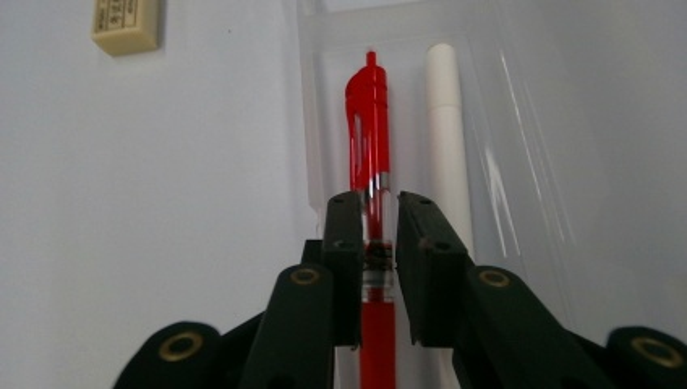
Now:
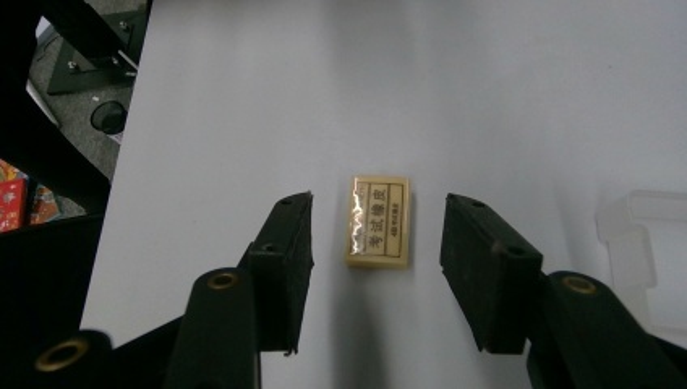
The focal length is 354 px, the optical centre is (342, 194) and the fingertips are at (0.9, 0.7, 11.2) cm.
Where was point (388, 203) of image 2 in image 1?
out of view
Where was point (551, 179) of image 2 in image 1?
out of view
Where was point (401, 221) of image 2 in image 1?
[136, 3]
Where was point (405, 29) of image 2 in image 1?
out of view
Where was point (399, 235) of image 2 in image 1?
[134, 12]
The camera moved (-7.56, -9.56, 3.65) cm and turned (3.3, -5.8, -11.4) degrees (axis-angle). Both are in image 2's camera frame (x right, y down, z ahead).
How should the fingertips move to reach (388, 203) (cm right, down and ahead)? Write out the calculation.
In image 1: out of view, so can't triangulate
Estimated depth ≈ 12.9 cm
Right of the camera = (x - centre x) · depth / focal length = (388 - 342) · 12.9 / 354 = 1.7 cm
Down from the camera = (y - centre y) · depth / focal length = (203 - 194) · 12.9 / 354 = 0.3 cm
Offset = (right, down, depth) - fingertips = (1.7, 0.3, 12.9) - (0.9, 0.7, 11.2) = (0.8, -0.4, 1.7) cm
Between the fingers? no
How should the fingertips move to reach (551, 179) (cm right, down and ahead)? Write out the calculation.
In image 1: out of view, so can't triangulate
Estimated depth ≈ 13.9 cm
Right of the camera = (x - centre x) · depth / focal length = (551 - 342) · 13.9 / 354 = 8.2 cm
Down from the camera = (y - centre y) · depth / focal length = (179 - 194) · 13.9 / 354 = -0.6 cm
Offset = (right, down, depth) - fingertips = (8.2, -0.6, 13.9) - (0.9, 0.7, 11.2) = (7.3, -1.3, 2.7) cm
Between the fingers? no
